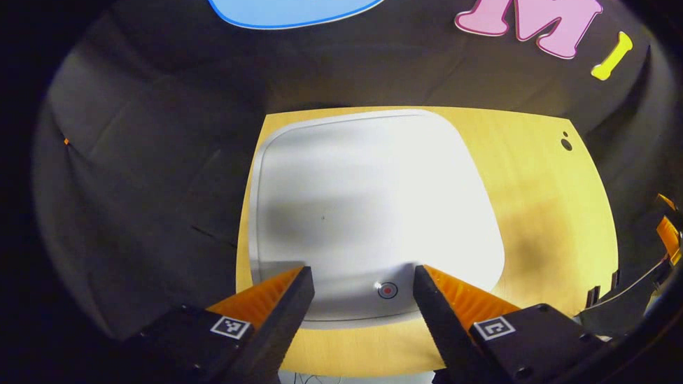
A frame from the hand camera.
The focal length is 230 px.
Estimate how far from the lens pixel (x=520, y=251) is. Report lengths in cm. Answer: 40.0 cm.
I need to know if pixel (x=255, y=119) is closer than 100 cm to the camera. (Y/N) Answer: Y.
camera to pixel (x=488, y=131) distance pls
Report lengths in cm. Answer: 53.5 cm.
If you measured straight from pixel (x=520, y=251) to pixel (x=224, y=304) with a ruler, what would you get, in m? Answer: 0.592 m.
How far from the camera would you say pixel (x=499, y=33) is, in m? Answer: 0.230 m.
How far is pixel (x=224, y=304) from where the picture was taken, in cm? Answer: 9.6 cm.
